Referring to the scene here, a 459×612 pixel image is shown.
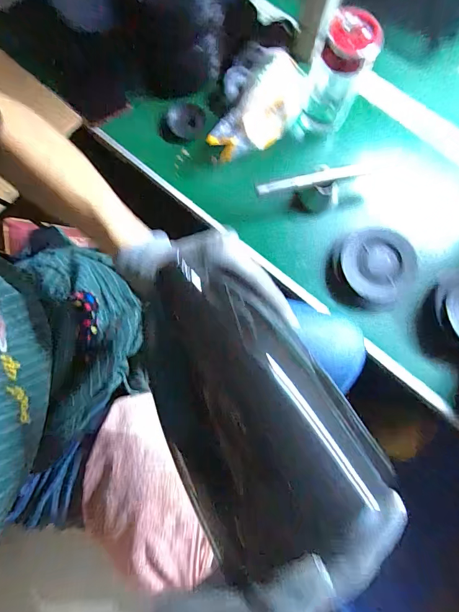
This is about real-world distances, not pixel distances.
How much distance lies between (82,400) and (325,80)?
0.54 metres

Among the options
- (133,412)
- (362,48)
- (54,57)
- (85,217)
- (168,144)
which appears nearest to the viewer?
(85,217)

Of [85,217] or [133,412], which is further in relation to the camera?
[133,412]

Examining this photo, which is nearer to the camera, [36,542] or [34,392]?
[34,392]

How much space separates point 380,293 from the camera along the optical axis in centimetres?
54.8

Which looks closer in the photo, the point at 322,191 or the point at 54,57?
the point at 322,191

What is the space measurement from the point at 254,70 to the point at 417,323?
0.46 metres

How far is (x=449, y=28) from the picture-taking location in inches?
23.18

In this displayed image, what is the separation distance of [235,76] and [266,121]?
95 millimetres

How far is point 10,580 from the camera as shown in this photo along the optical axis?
0.72 metres

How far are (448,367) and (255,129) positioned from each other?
0.45m

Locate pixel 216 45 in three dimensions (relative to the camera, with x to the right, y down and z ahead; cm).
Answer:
(-2.0, -39.2, 52.5)

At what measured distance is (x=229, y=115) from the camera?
530 mm

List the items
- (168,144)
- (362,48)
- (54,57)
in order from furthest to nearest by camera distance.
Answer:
(54,57) → (168,144) → (362,48)

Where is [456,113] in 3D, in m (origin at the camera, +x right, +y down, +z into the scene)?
(0.450, -0.384, 0.706)

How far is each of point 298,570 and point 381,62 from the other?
2.578 feet

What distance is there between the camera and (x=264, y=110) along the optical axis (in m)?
0.54

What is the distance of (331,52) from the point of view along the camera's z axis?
0.44 meters

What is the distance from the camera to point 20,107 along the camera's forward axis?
32.9 centimetres

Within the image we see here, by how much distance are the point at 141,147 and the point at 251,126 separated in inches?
7.15

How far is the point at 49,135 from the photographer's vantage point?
336 millimetres

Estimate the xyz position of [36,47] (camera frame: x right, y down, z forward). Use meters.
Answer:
(-0.378, -0.510, 0.688)

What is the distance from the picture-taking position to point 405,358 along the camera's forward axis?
1.802 ft
